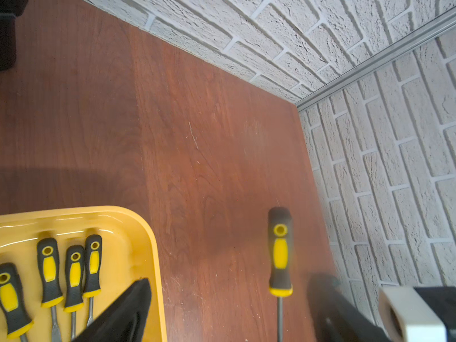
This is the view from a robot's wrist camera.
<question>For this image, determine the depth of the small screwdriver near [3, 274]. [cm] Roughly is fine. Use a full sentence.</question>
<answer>Relative to the camera, the small screwdriver near [3, 274] sits at a depth of 18 cm.</answer>
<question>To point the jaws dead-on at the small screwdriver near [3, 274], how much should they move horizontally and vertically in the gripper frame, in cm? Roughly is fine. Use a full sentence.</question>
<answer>The in-plane displacement from the gripper axis to the small screwdriver near [3, 274] amounts to 21 cm left and 7 cm down.</answer>
